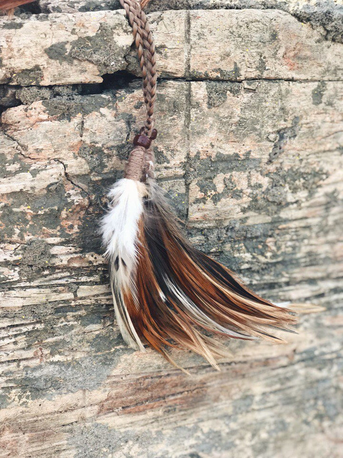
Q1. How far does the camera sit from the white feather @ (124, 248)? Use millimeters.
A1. 287 mm

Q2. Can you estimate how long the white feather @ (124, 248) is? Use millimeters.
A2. 80 mm

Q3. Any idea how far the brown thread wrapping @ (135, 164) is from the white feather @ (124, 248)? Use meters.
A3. 0.040 m

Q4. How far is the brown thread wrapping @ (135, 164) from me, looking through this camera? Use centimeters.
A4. 28.8 cm

